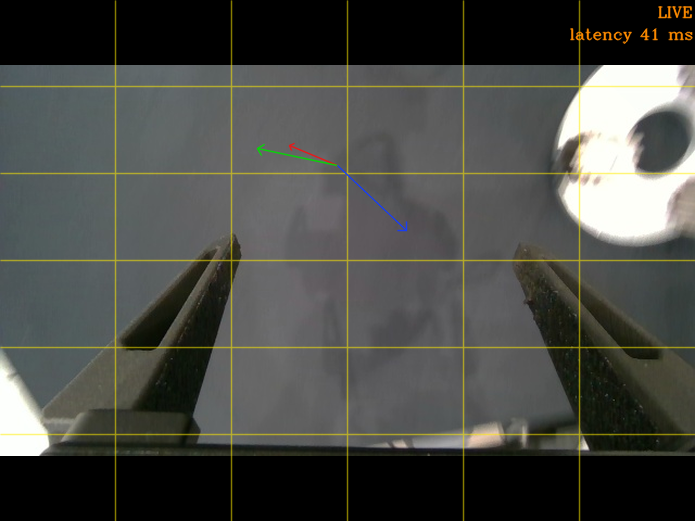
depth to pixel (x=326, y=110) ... 25cm
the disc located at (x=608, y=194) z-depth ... 26cm
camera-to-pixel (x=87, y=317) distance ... 31cm
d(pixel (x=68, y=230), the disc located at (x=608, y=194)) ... 42cm
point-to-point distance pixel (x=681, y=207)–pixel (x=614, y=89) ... 10cm
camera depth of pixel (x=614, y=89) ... 24cm
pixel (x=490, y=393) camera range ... 32cm
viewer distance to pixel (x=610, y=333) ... 9cm
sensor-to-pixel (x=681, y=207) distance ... 25cm
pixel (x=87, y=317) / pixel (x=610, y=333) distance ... 37cm
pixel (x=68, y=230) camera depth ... 29cm
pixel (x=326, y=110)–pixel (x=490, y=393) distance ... 28cm
